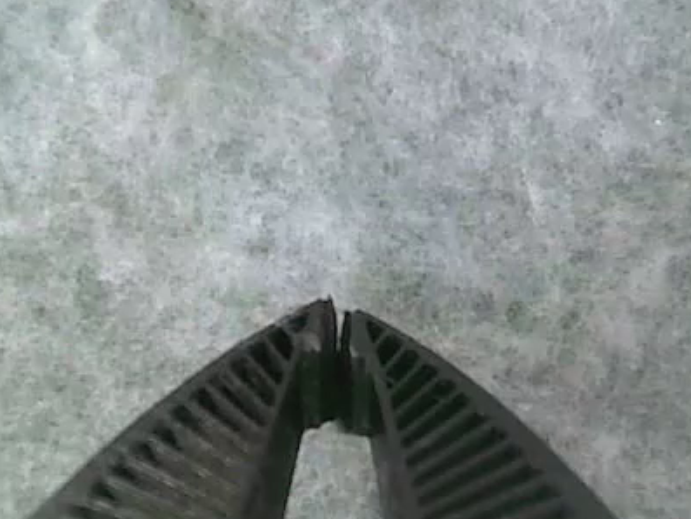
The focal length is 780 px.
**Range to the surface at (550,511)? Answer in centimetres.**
8 centimetres.

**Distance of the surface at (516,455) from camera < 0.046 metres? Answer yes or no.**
No.

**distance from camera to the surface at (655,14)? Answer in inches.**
5 inches.

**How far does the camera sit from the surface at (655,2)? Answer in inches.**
5 inches.

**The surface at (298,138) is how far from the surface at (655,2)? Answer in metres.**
0.07 metres.

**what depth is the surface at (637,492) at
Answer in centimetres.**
13 centimetres.

